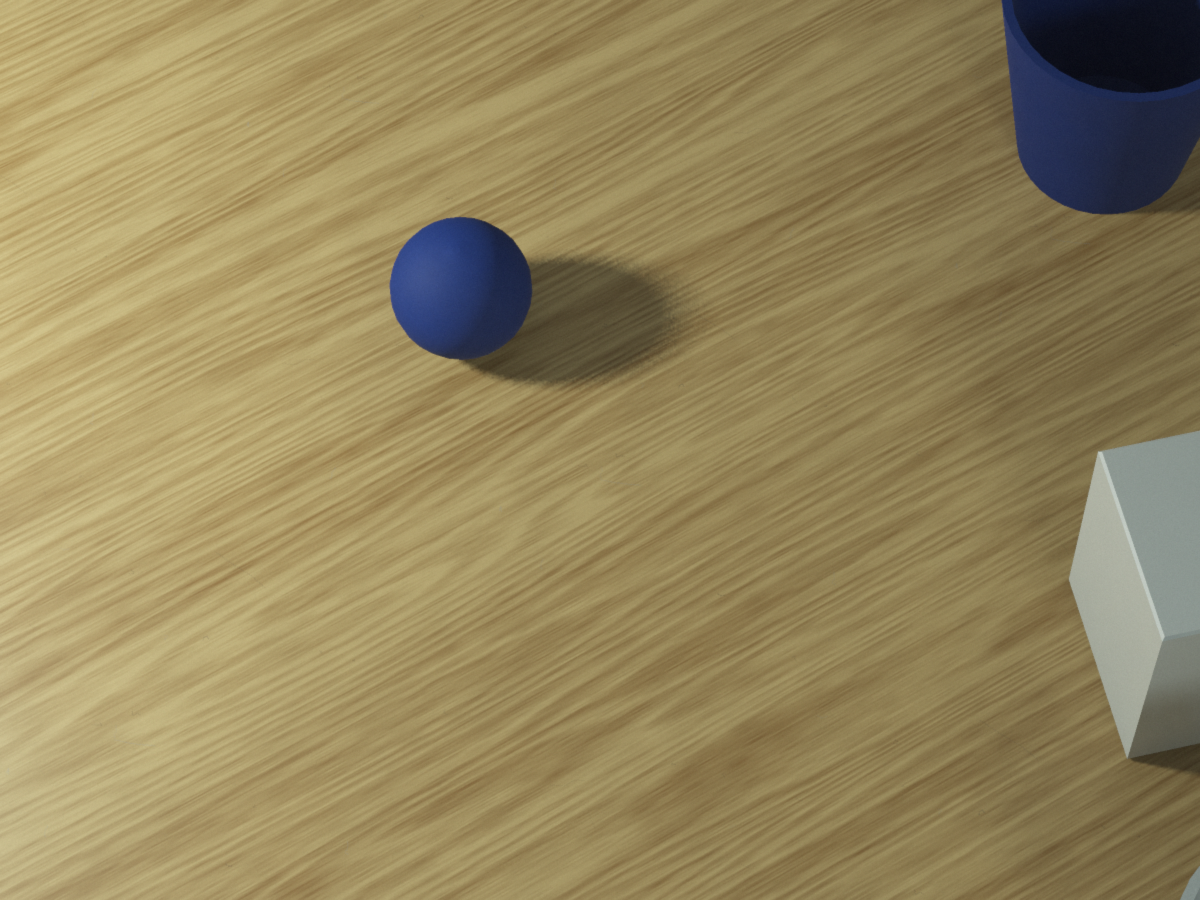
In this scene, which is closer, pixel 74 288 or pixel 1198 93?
pixel 1198 93

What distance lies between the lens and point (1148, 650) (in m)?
0.849

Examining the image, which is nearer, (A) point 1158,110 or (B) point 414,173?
(A) point 1158,110

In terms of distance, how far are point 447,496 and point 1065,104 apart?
21.5 centimetres

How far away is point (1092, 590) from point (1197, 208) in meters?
0.152

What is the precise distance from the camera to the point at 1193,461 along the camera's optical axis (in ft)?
2.811

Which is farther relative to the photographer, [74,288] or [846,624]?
[74,288]

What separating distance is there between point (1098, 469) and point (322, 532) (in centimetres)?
23.2

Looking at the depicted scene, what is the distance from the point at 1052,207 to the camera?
39.00 inches

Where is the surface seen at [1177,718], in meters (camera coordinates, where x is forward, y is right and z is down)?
(0.882, 0.160, 0.074)

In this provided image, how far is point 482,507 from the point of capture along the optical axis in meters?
0.945

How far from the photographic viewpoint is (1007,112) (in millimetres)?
1008

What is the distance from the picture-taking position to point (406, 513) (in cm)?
94.5

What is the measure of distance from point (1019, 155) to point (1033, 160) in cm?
1.7

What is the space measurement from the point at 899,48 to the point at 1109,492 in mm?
220

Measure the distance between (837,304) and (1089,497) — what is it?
12.7cm

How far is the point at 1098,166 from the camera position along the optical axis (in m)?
0.958

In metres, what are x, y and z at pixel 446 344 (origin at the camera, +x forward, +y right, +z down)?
(0.945, -0.045, -0.031)

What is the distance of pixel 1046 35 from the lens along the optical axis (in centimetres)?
98.5

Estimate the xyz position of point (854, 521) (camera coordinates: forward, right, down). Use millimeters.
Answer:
(940, 75, 21)

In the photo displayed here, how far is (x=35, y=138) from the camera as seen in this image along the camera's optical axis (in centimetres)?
101.3
